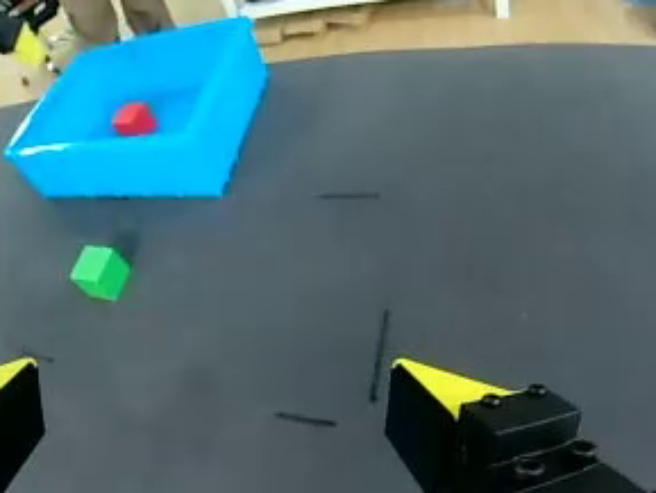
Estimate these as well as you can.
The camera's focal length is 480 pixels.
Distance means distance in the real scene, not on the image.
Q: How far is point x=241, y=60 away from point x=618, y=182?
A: That's roughly 0.324m.
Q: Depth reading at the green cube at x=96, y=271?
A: 0.328m, roughly.
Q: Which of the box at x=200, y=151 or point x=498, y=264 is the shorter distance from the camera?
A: That would be point x=498, y=264.
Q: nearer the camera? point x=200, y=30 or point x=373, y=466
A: Point x=373, y=466 sits closer.
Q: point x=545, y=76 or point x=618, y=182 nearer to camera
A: Point x=618, y=182 is closer to the camera.
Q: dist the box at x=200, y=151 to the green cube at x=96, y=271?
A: About 0.121m, straight-line.
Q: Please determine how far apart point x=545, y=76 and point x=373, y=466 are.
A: 0.338m or so.
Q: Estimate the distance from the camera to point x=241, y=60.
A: Close to 0.394m.
